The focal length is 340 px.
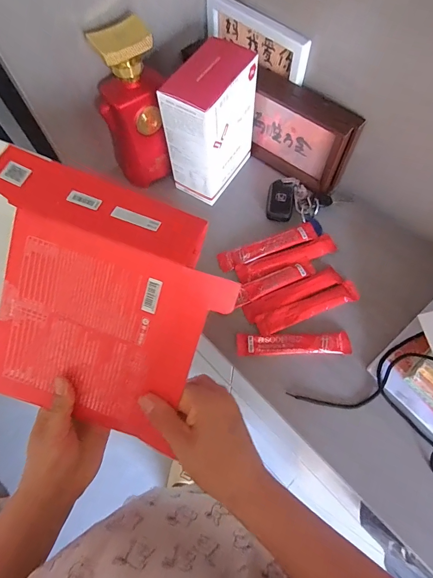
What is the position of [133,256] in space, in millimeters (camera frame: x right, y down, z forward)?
(-71, -28, 288)

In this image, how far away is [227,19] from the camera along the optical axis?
0.487 m

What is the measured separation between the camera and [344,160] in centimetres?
49.5

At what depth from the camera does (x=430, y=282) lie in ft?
1.576

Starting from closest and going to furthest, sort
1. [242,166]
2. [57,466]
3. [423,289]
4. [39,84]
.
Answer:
[57,466], [39,84], [423,289], [242,166]

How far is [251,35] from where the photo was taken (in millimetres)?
479

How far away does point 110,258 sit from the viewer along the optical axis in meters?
0.289

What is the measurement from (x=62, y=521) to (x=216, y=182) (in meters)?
0.450

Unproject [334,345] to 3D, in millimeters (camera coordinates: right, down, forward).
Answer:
(152, 73, 435)

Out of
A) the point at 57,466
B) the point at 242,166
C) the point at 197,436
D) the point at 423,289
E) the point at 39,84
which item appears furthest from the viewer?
the point at 242,166

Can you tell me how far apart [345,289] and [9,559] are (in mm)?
457

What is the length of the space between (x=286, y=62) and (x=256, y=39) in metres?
0.054

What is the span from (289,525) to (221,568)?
2.76 inches

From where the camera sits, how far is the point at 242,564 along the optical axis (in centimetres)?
29.1

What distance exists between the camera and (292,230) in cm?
50.5

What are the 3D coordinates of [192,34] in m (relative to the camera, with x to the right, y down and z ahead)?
(-0.035, -0.375, 0.499)

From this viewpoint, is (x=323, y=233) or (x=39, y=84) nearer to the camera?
(x=39, y=84)

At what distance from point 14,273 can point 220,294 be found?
7.48 inches

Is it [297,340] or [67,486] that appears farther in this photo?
[297,340]

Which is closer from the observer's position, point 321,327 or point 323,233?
point 321,327

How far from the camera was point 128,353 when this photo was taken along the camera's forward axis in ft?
0.996

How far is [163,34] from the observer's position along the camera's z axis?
0.465m

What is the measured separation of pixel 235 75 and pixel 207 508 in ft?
1.590
